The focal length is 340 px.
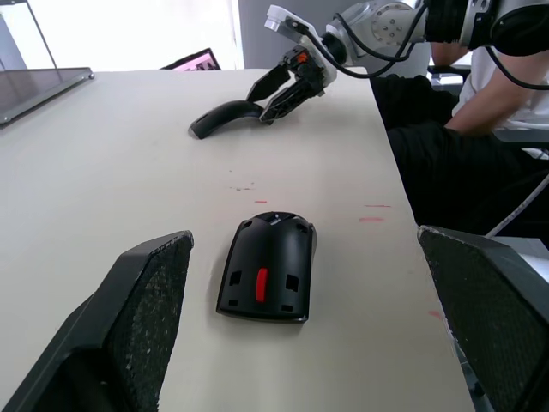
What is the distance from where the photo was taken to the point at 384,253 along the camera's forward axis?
256 millimetres

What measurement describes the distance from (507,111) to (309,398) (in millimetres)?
824

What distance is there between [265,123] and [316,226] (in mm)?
230

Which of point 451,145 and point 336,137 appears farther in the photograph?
point 451,145

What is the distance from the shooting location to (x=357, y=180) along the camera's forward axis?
341 millimetres

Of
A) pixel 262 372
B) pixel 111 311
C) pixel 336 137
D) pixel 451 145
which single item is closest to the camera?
pixel 111 311

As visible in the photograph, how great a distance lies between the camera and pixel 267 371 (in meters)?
0.190

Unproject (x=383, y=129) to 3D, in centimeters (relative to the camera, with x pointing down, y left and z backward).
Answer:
(-9.8, -13.1, -42.9)

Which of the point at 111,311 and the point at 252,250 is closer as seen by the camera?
the point at 111,311

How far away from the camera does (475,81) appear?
2.758 feet

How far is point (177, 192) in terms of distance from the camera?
1.137 feet

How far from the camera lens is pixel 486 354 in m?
0.072

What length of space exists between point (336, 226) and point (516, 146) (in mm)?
719

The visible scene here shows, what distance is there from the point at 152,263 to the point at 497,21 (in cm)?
43.2

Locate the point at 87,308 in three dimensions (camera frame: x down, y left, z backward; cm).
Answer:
(1.8, 3.5, -6.1)

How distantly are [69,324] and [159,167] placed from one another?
353 mm

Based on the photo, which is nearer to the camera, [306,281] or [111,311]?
[111,311]

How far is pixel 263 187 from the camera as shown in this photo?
34.2 centimetres

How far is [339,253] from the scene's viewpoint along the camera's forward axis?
26.0 centimetres

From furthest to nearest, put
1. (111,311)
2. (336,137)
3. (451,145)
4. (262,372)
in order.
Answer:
(451,145), (336,137), (262,372), (111,311)

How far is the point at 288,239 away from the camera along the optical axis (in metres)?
0.229

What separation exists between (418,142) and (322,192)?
58.2cm

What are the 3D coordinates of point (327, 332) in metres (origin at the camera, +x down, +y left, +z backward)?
(0.077, -0.029, -0.207)
